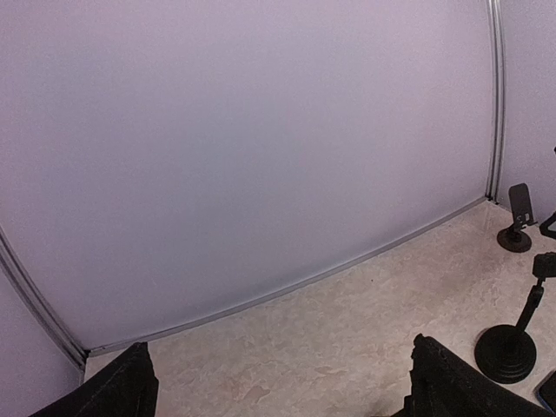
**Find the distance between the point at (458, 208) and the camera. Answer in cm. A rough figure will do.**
77

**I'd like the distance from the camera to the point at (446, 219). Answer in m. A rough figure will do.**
0.74

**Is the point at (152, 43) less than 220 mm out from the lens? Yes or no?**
no

